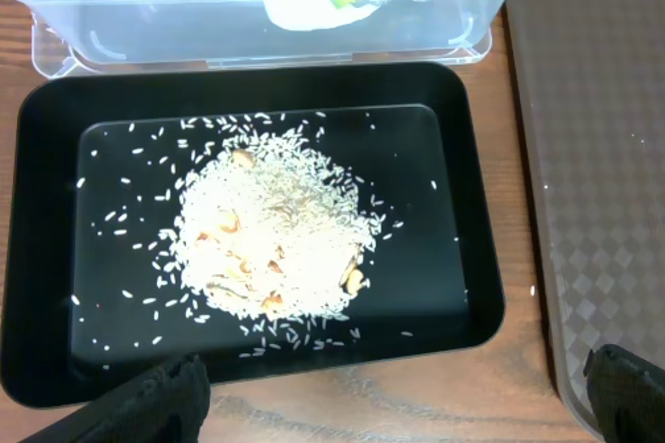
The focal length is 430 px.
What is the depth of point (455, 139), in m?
0.305
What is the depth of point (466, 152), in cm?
29.2
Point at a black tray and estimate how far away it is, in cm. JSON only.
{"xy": [395, 121], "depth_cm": 31.8}
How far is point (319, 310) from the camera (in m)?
0.278
